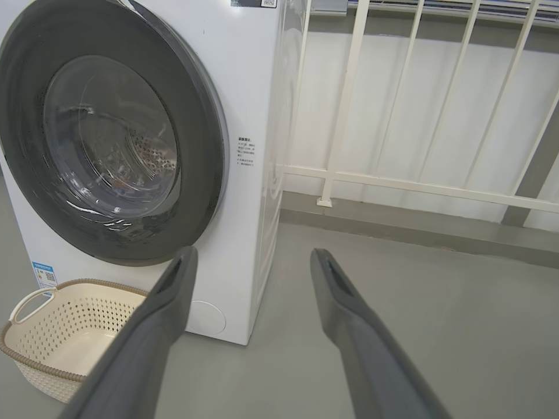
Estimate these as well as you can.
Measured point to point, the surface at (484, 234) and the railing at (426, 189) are 30.1 centimetres apart.
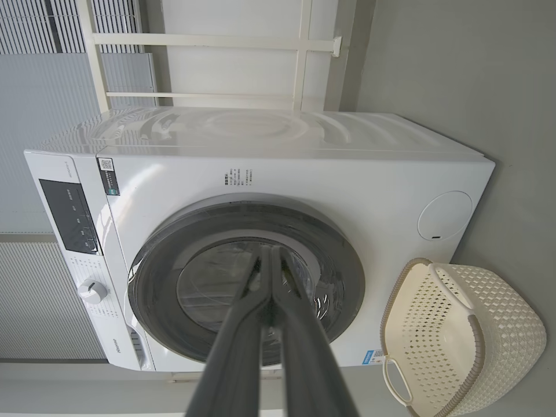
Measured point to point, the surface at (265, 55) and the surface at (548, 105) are 89.9 centimetres apart.
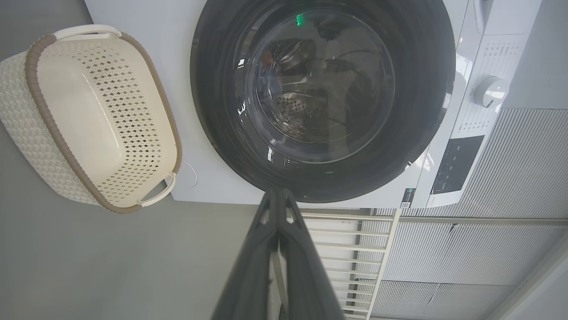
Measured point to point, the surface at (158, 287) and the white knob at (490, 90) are 87.3 centimetres apart.
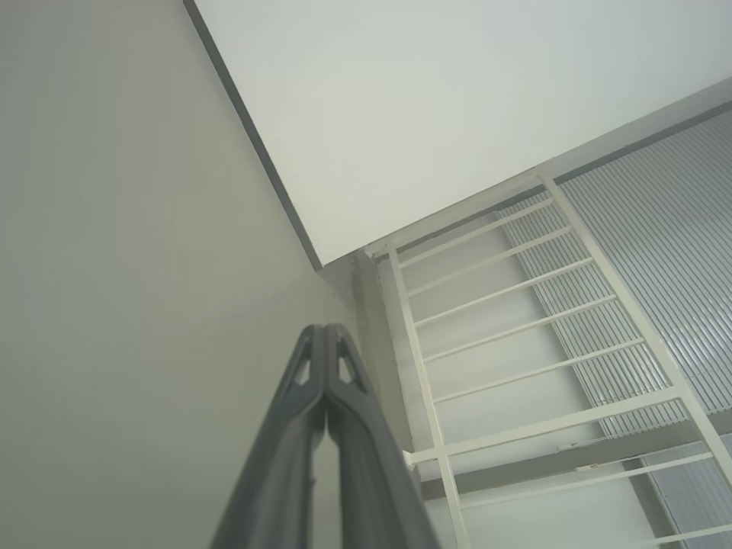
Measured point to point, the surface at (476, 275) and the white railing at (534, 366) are 38.9 centimetres apart.
